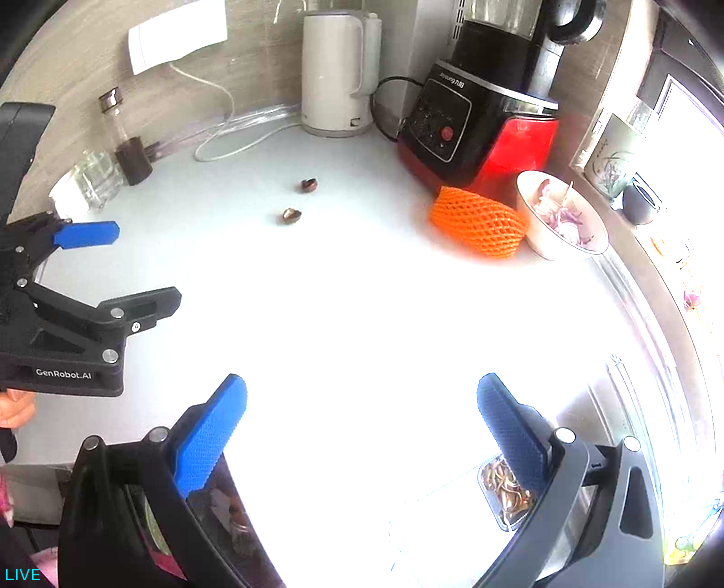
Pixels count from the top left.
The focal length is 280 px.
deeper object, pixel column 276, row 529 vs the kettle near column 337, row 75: The kettle near column 337, row 75
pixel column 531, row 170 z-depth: 334 mm
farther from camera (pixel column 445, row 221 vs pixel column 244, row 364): Pixel column 445, row 221
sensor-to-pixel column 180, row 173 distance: 407 mm
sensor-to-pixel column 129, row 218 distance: 347 mm
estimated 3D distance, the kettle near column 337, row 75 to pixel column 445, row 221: 316 mm
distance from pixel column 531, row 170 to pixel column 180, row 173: 603 mm
